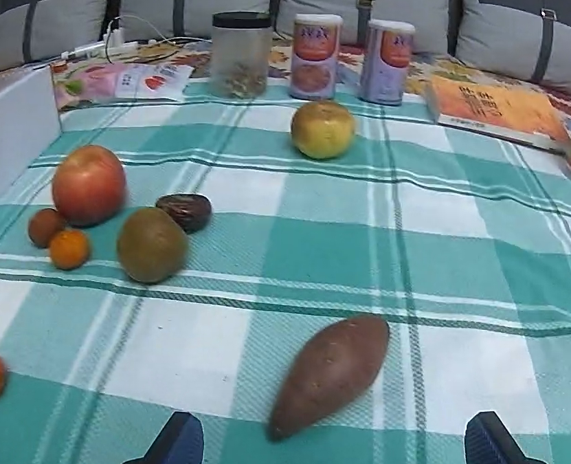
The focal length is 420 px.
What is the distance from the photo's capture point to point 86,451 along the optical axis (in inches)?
6.95

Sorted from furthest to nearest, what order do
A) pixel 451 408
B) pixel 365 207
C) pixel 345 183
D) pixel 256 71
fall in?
pixel 256 71 → pixel 345 183 → pixel 365 207 → pixel 451 408

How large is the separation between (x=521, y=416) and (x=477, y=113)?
43.7 cm

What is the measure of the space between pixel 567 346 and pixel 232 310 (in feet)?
0.74

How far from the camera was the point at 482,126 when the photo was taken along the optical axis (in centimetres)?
50.4

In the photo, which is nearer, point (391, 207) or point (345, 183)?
point (391, 207)

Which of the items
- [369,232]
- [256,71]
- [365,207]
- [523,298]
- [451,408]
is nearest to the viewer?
[451,408]

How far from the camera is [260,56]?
1.803 feet

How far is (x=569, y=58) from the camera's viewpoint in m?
1.08

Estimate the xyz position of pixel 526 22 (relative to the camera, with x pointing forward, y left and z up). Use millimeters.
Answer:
(1089, -737, 720)

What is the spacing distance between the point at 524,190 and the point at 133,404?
40.9cm

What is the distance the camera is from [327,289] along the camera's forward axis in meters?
0.27

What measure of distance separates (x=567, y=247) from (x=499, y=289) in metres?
0.11

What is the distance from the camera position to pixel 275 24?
1286 mm

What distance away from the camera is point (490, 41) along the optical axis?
3.792 feet

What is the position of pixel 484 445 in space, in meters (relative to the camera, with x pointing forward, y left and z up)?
(0.088, -0.050, -0.052)

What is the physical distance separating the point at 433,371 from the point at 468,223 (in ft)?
0.54

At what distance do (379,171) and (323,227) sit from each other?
11.2 cm

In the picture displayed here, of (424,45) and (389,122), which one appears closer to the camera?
(389,122)

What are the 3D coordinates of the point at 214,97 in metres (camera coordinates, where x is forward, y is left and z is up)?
(0.569, 0.101, 0.189)

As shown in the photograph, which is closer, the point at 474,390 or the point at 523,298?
the point at 474,390

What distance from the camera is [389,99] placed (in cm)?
56.0

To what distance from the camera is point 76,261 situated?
28.2cm
